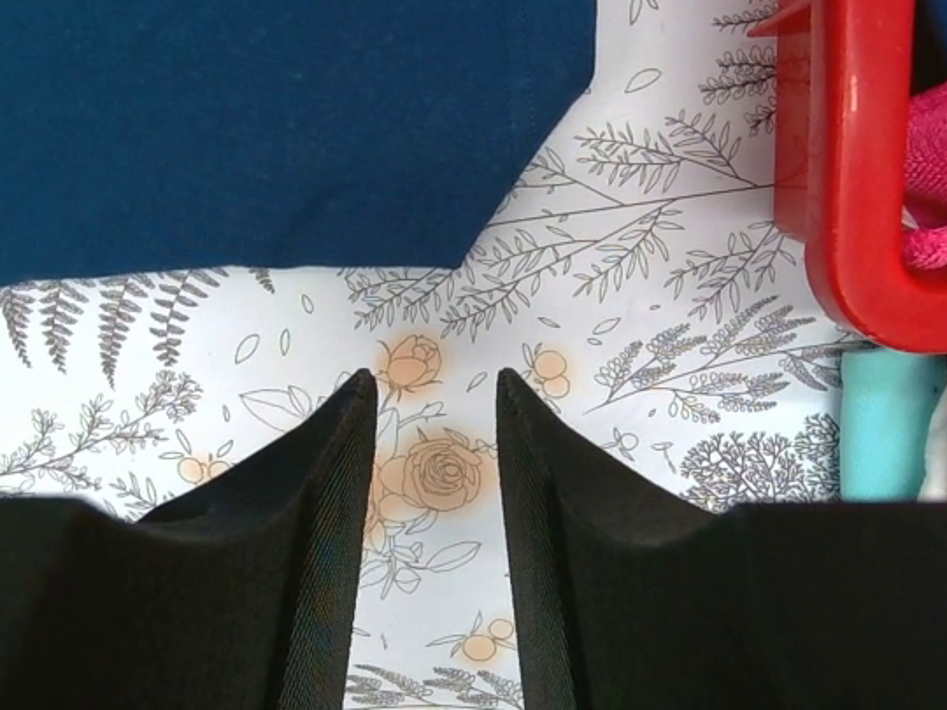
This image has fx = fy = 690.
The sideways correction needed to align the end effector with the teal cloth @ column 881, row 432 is 5 in to the right.
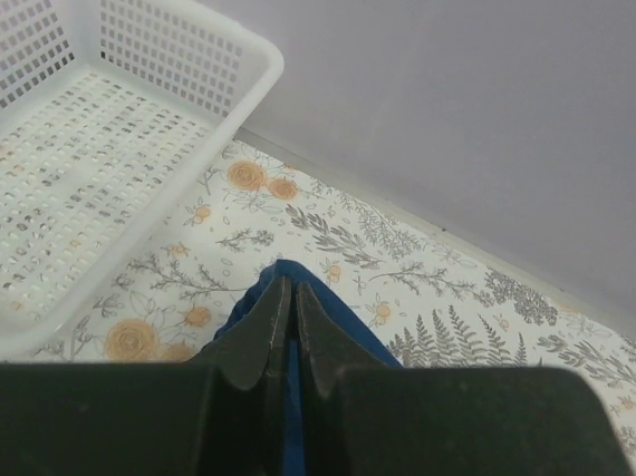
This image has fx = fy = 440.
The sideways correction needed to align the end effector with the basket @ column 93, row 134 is 8 in to the left.
